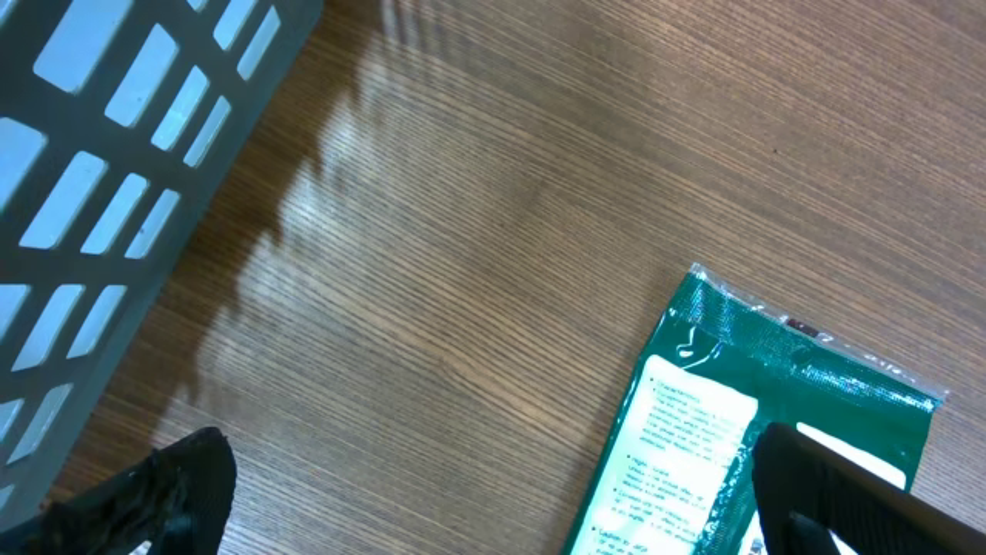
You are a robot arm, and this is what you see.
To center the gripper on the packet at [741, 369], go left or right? Right.
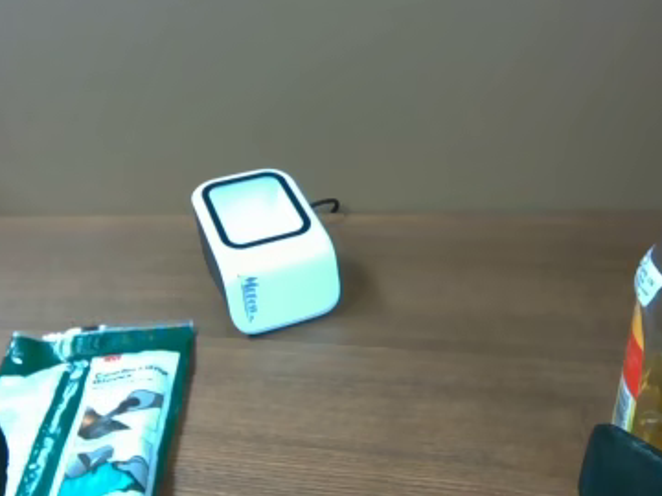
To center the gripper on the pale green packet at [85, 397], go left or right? Left.
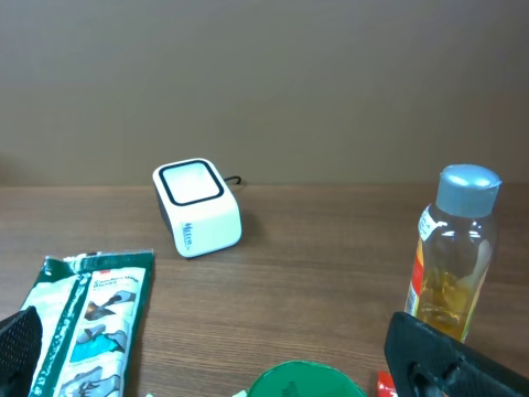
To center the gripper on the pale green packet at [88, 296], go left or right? Left.
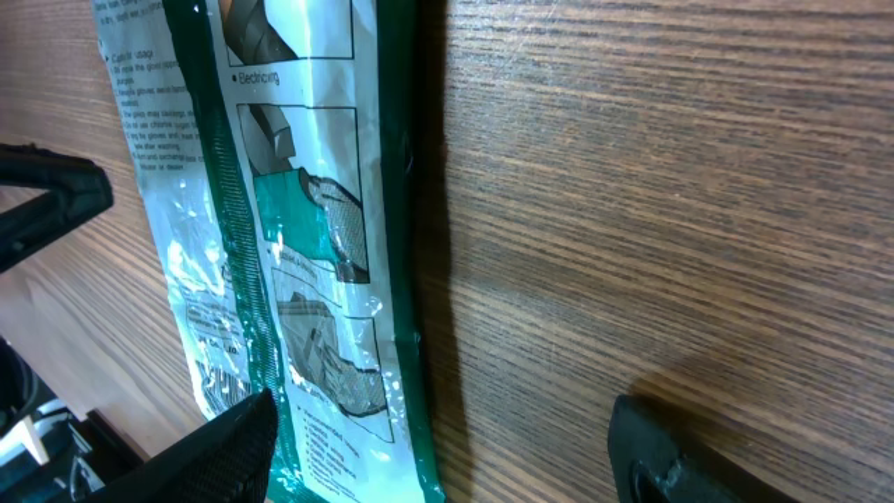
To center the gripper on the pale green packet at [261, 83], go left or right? Left.
